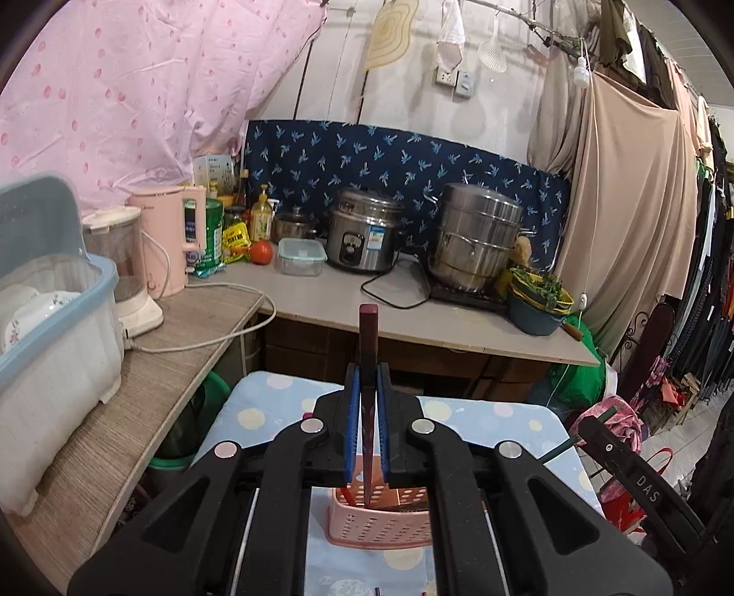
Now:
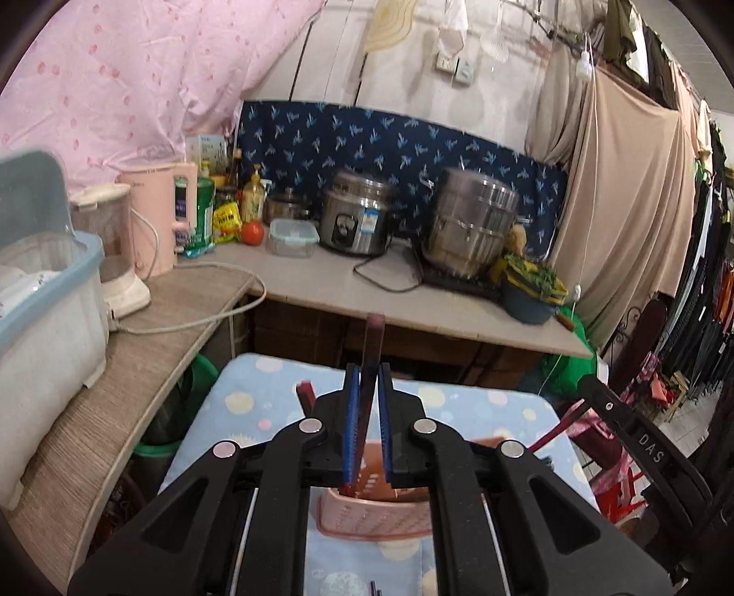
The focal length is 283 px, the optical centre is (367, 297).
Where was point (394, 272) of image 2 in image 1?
[401, 288]
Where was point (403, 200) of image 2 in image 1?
[409, 216]
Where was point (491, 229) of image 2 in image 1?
[495, 243]
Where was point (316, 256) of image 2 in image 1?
[324, 275]
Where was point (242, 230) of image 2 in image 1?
[251, 249]
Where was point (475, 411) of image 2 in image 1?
[481, 424]
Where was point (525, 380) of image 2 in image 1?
[534, 391]
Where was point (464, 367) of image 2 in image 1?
[471, 380]
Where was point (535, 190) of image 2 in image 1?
[538, 200]
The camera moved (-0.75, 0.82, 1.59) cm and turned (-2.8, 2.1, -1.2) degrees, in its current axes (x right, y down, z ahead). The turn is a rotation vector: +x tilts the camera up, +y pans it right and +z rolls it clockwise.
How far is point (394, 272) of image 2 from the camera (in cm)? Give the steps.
In image 1: (401, 288)
Lens distortion: small
With the camera's turn undone = (401, 288) rotated by (2.8, -2.1, 1.2) degrees = (391, 275)
Disparity in x = 391 - 394 = -3 px, too small to triangulate
Depth ≈ 87.9 cm
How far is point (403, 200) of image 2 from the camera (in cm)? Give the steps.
In image 1: (409, 216)
Lens distortion: small
With the camera's turn undone = (409, 216) rotated by (2.8, -2.1, 1.2) degrees = (401, 202)
Disparity in x = 401 - 403 = -2 px, too small to triangulate
Depth ≈ 110.3 cm
